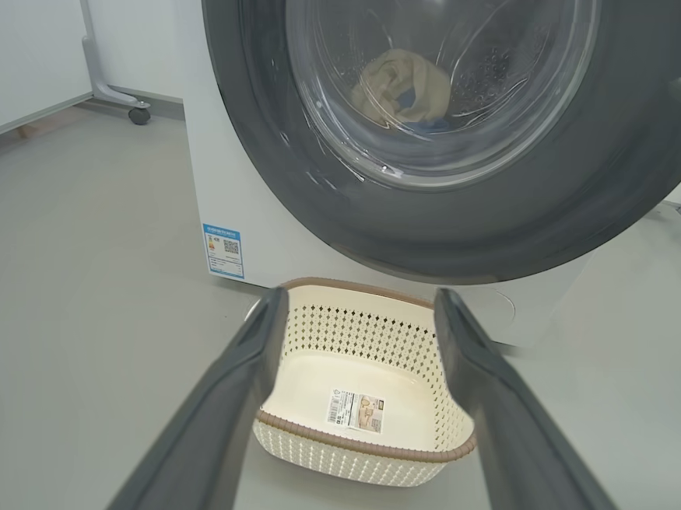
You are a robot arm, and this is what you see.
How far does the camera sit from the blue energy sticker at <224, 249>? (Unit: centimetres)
Around 64.1cm.

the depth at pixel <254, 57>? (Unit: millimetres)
Looks like 416mm.

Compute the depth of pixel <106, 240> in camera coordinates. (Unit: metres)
Estimated at 0.768m.

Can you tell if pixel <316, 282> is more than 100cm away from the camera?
no

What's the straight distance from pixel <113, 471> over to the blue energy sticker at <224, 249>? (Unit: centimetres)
33.2cm or so.

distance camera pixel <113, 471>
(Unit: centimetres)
Roughly 45.3cm.

